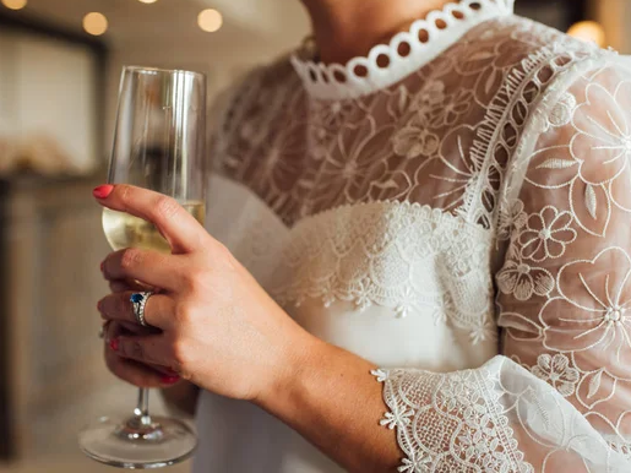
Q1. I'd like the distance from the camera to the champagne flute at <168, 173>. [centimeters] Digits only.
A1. 52.0

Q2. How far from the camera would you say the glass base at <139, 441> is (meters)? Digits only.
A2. 0.581

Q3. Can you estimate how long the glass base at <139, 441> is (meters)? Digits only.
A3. 0.068

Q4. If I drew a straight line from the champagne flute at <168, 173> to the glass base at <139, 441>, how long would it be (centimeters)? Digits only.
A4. 16.7

